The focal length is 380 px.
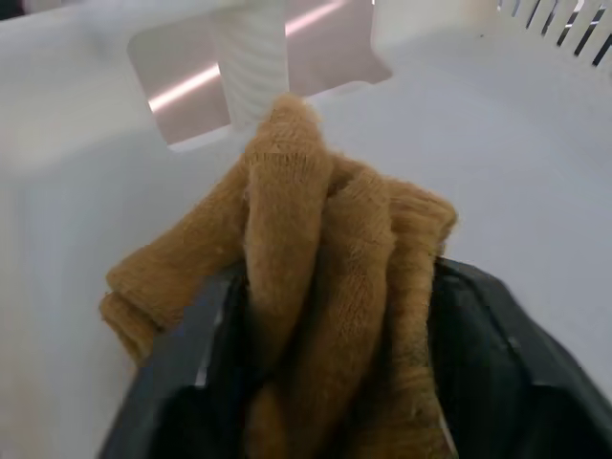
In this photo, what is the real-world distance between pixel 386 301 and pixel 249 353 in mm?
30

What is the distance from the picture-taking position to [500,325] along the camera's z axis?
6.4 centimetres

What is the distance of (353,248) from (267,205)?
0.065 feet

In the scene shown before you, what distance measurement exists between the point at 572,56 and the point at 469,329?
0.538ft

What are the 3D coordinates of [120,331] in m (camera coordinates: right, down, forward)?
(-0.046, 0.026, 0.095)

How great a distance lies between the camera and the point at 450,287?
0.077 m

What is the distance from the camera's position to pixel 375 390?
0.244 feet

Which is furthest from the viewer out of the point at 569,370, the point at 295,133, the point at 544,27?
the point at 544,27

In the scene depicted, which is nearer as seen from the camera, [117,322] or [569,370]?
[569,370]

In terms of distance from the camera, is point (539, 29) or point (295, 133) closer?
point (295, 133)

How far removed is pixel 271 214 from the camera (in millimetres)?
77

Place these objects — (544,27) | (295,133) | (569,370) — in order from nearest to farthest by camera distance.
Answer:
(569,370) < (295,133) < (544,27)

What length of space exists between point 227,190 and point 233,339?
4.0 cm

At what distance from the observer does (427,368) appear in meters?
0.074

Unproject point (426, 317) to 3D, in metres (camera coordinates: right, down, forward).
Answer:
(0.026, 0.018, 0.078)

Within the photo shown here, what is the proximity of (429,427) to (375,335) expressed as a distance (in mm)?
21

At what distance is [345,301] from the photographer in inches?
2.85

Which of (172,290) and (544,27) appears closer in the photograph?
(172,290)

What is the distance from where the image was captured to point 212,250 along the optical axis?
0.311 ft

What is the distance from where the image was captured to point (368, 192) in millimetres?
84

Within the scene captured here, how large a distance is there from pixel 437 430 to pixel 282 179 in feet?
0.190

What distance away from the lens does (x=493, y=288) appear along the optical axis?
0.072 m

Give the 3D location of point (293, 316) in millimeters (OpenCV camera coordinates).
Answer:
(-2, 17, 75)
